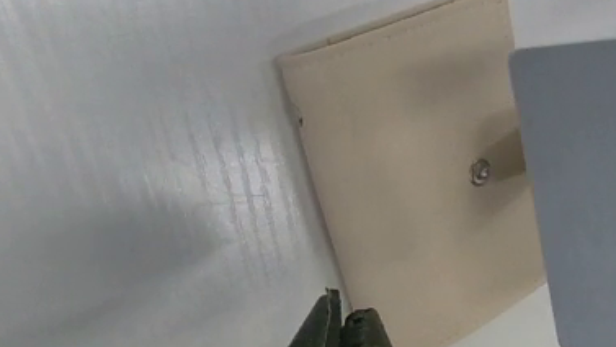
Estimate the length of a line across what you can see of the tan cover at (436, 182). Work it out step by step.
Real size ≈ 10.3 cm
Edges: (388, 18), (478, 324)
Apparent size = √((478 − 388)² + (324 − 18)²) = 319 px
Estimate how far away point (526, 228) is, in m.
0.223
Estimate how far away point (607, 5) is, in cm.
24.2
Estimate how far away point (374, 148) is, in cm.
18.4
